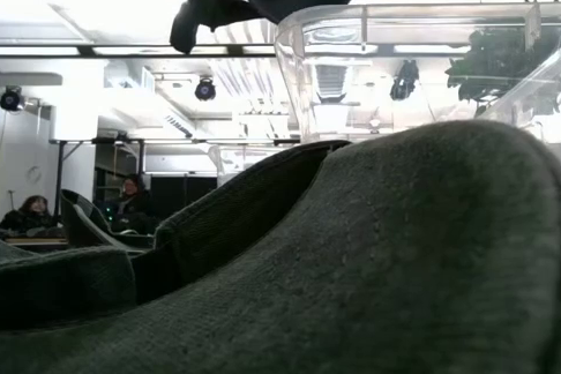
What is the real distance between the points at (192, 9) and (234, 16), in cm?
5.2
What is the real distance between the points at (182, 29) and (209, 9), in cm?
4.1
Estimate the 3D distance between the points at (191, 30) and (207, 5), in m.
0.036
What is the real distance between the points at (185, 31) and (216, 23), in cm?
3.9
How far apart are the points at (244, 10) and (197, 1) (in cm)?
5.6
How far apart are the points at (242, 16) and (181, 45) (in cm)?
8.5
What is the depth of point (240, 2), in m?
0.479
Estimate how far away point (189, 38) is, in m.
0.465
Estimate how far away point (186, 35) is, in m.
0.462
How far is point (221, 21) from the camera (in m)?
0.459
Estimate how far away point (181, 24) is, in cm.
45.6
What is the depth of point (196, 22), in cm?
45.5
